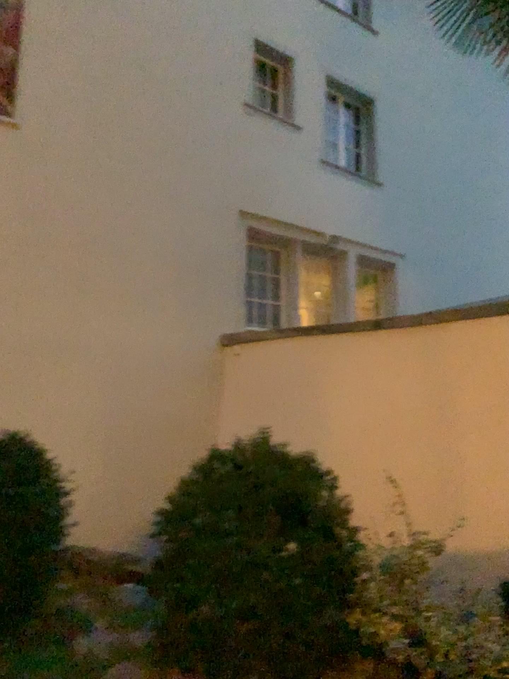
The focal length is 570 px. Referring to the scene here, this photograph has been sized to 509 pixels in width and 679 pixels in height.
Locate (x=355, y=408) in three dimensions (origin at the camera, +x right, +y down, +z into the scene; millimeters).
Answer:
(874, 655, 4879)

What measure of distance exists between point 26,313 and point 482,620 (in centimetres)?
394

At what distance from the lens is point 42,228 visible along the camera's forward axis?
191 inches

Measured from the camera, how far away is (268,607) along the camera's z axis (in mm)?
2211

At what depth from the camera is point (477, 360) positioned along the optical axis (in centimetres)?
428

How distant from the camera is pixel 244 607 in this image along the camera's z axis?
224 centimetres

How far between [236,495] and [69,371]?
9.41 ft

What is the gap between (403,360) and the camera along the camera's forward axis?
467 centimetres

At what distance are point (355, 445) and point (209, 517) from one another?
2.55 meters

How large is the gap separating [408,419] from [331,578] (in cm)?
247

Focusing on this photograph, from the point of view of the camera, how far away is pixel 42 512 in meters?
2.69

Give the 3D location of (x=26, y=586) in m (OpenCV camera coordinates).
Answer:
(-1.06, 1.18, 2.64)

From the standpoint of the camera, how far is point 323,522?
2404 mm

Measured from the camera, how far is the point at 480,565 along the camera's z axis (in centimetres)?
395

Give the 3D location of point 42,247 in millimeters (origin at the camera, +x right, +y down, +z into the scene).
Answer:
(-1796, -727, 4840)

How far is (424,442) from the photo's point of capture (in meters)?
4.43

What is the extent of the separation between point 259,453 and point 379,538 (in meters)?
2.32
